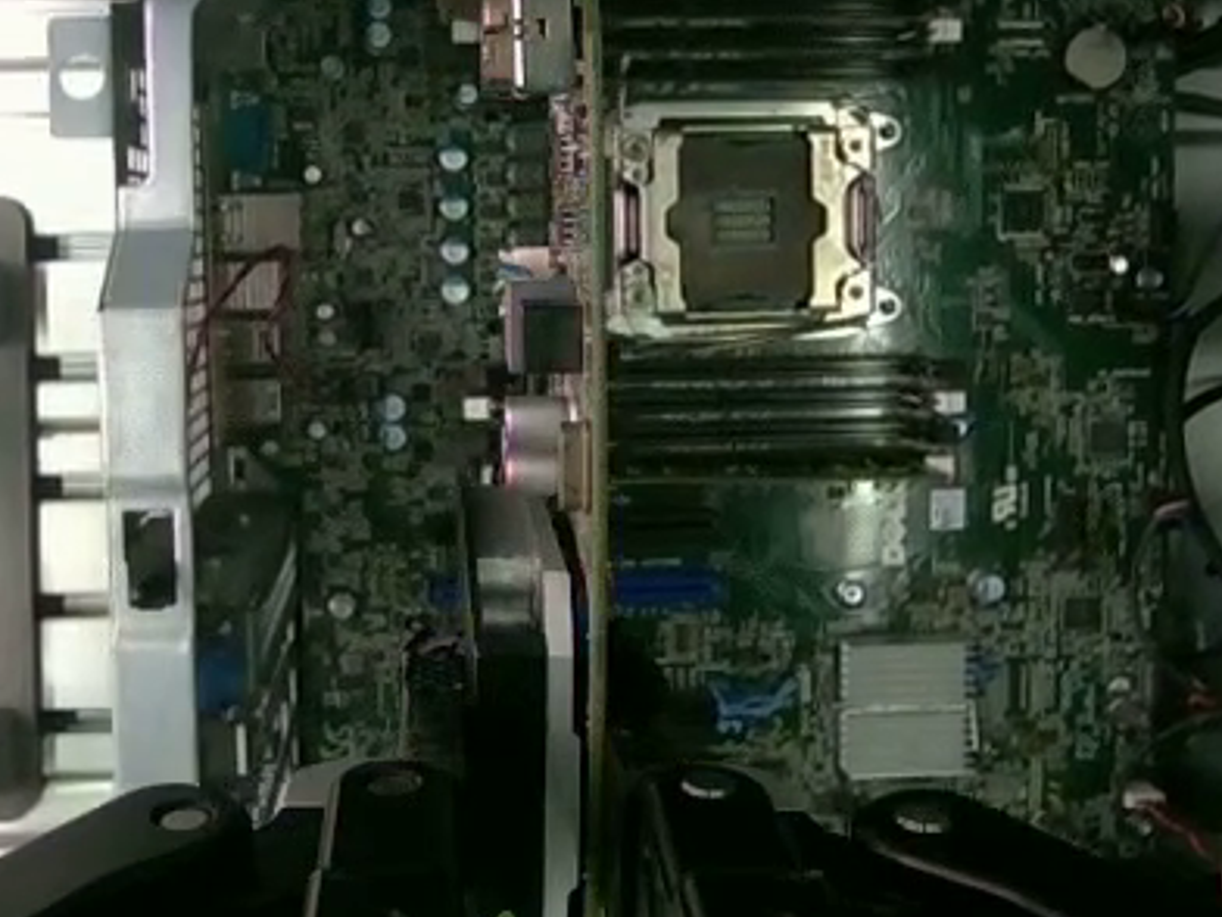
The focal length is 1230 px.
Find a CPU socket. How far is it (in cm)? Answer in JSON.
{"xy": [746, 198], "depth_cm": 38.8}
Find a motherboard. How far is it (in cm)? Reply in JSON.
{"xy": [886, 216], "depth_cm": 39.2}
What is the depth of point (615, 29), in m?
0.384
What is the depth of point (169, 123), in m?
0.250
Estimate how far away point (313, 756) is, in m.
0.397
